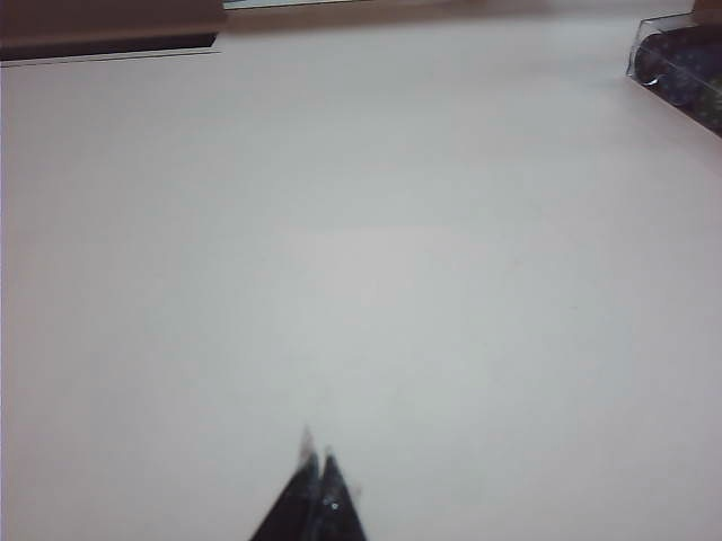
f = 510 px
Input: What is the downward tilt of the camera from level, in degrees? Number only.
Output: 43
